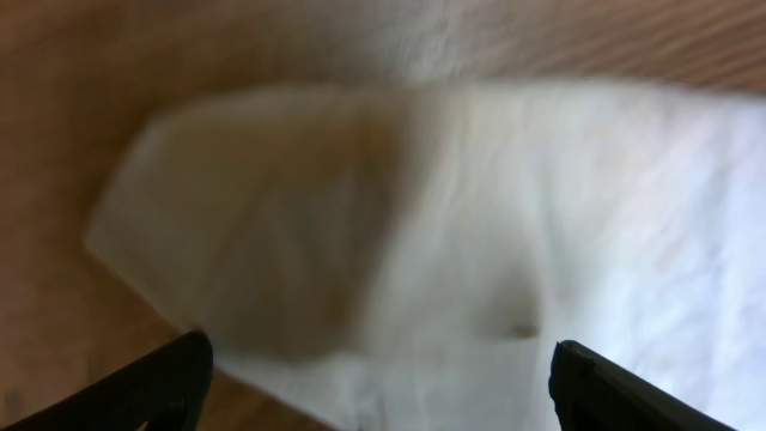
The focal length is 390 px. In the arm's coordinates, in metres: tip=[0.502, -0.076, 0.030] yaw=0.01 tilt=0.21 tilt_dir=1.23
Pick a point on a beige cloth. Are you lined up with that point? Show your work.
Beige cloth: pixel (381, 229)
Going straight down, the gripper lands at: (374, 297)
Error right in the image ≈ 0.001 m
Error up in the image ≈ 0.023 m
Image right, in the arm's axes = (cos(yaw), sin(yaw)) = (cos(0.01), sin(0.01)) = (1.000, 0.010)
Image up, in the arm's axes = (-sin(yaw), cos(yaw)) = (-0.010, 1.000)
Move = error right · image right + error up · image up = 0.001 · (1.000, 0.010) + 0.023 · (-0.010, 1.000) = (0.001, 0.023) m
Target = tip + move = (0.502, -0.076) + (0.001, 0.023) = (0.503, -0.053) m
Distance to move = √(0.001² + 0.023²) = 0.023 m
Lined up (within 0.02 m)? 0.023 ≥ 0.02, so no
